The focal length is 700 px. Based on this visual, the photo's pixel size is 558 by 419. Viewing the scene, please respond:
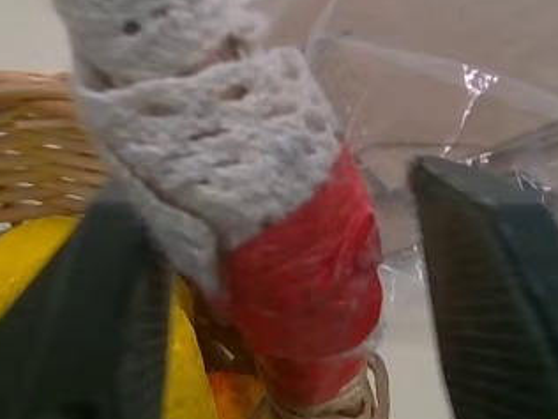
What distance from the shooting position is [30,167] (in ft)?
0.687

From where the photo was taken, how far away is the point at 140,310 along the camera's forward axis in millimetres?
66

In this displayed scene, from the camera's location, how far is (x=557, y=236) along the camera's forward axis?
2.88 inches

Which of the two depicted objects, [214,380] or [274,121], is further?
[214,380]

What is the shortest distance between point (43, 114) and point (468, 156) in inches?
6.08

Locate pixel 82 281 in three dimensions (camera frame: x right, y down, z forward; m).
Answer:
(-0.018, 0.007, 0.064)

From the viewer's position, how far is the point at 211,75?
66 millimetres

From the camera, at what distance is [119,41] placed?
0.211ft

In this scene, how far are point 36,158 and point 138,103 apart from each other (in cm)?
15.3

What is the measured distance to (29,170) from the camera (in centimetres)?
21.0

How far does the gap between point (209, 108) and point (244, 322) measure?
2.7cm

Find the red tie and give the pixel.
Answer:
[308,274]

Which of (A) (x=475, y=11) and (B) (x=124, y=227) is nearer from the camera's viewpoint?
(B) (x=124, y=227)

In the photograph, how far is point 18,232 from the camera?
178 mm

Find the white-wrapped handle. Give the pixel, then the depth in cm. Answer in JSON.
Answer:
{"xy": [166, 91], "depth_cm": 6.6}

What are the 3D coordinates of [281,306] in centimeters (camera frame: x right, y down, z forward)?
(0.0, 1.0, 7.7)

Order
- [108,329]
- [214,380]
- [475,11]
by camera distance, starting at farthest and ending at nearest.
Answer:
[475,11]
[214,380]
[108,329]

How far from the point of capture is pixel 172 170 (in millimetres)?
67
